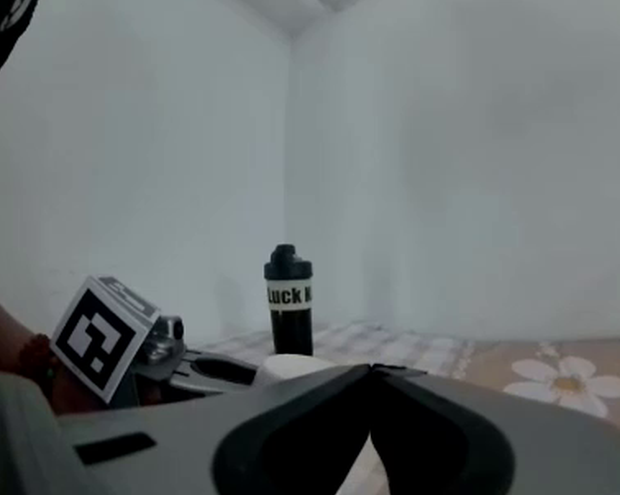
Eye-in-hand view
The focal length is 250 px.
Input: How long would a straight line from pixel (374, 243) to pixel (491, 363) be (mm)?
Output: approximately 383 millimeters
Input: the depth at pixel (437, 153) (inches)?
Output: approximately 19.4 inches
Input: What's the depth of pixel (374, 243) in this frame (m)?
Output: approximately 0.609 meters
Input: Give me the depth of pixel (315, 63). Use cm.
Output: approximately 77.4 centimeters
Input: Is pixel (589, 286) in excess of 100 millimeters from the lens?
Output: yes
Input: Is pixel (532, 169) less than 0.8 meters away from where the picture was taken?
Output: yes
